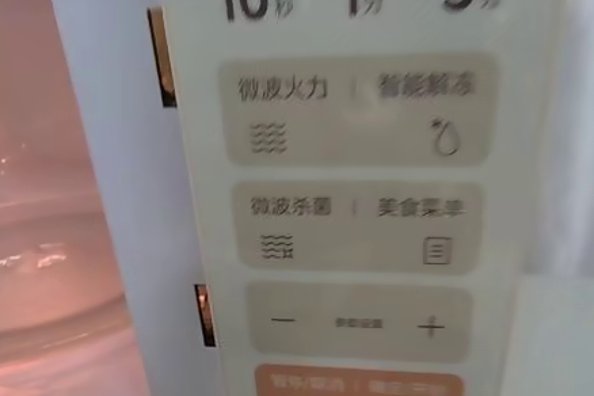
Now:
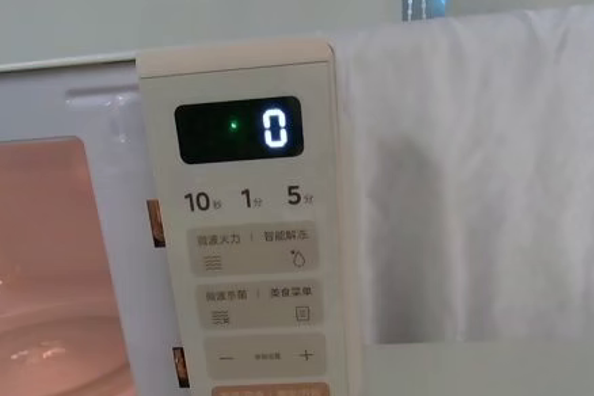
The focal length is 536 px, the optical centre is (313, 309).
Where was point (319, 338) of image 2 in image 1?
[461, 299]
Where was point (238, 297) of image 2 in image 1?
[313, 211]
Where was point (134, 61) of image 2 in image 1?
out of view
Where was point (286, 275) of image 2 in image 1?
[416, 174]
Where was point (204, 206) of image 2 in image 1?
[255, 10]
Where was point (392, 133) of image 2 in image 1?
out of view
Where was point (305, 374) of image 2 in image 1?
[424, 360]
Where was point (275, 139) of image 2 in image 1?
out of view
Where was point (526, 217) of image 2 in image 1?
out of view
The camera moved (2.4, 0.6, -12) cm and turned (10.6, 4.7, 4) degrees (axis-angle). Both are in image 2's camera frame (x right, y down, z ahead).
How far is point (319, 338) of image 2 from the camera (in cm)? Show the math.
Match in image 1: (461, 299)
Lens distortion: small
With the camera's turn undone = (461, 299) rotated by (-10.6, -4.7, -4) degrees = (418, 389)
Parallax in x = 418 - 319 = 99 px
Pixels from centre = 418 - 313 = 105 px
Depth = (focal length * move right - pixels from centre * move ahead) / parallax = (536 * 2.4 - 105 * (-12)) / 99 = (1286.4 - (-1260)) / 99 = 2546.4 / 99 = 25.7 cm
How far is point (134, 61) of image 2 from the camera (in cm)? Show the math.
Match in image 1: out of view, so can't triangulate
Estimated depth: about 21.8 cm
